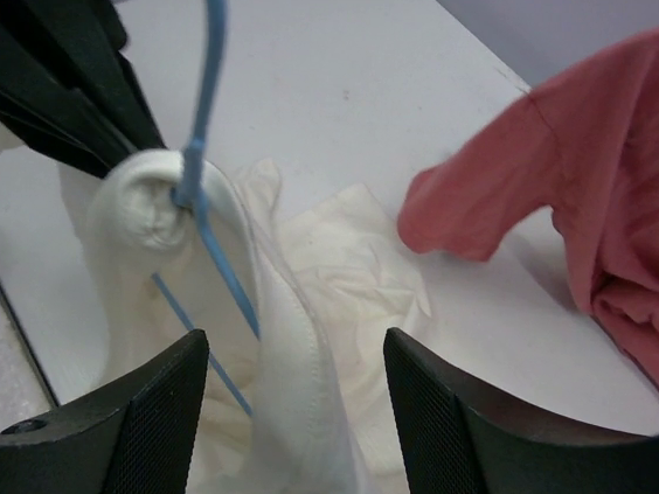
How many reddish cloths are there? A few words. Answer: Just one
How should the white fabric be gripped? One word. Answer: Gently
Please tell me the depth of the spot located at (x=309, y=370) as seen from the camera. [centimeters] Format: JSON Answer: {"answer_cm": 15.1}
Sideways adjustment for the spot located at (x=309, y=370)? [centimeters] Format: JSON Count right as positive. Answer: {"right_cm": 0.4}
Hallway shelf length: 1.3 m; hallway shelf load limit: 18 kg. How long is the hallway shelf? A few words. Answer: 1.3 m
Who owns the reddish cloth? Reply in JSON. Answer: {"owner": null, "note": "can't tell from the photo"}
